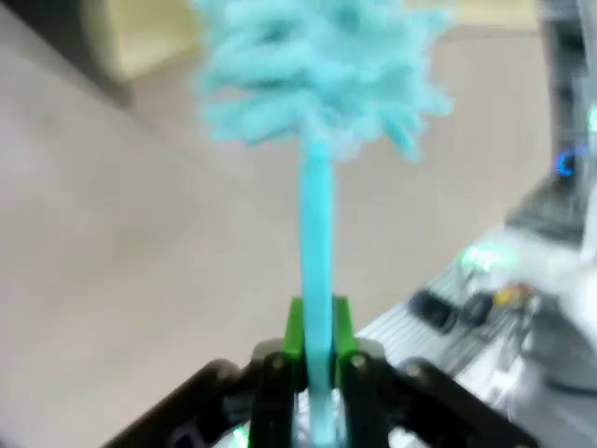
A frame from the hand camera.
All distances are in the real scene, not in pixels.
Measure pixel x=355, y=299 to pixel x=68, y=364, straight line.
389 millimetres.
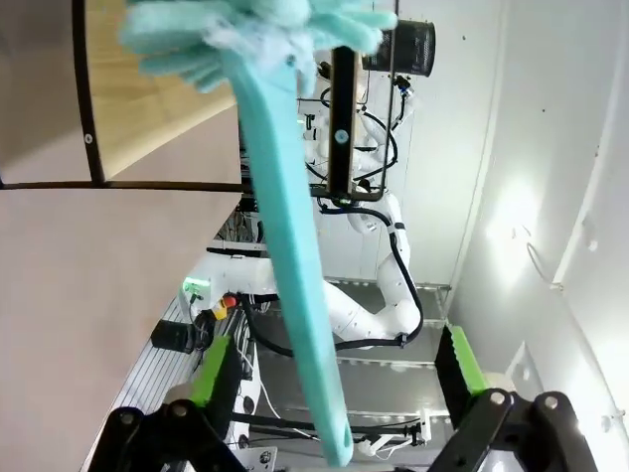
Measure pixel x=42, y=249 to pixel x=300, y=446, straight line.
3062 millimetres.
